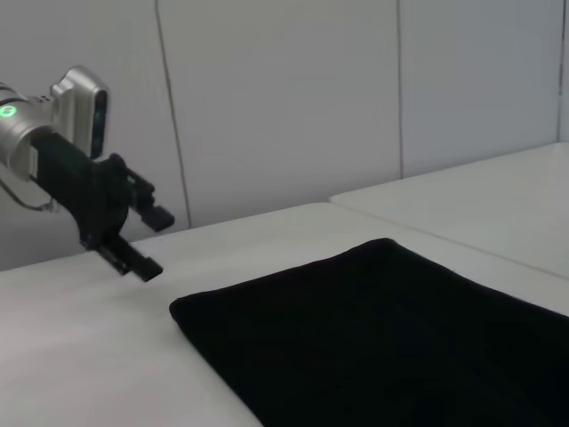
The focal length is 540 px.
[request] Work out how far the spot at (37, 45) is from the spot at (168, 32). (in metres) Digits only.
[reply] 0.172
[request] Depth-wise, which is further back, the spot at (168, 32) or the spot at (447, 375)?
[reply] spot at (168, 32)
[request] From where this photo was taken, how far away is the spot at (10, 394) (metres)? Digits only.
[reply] 0.409
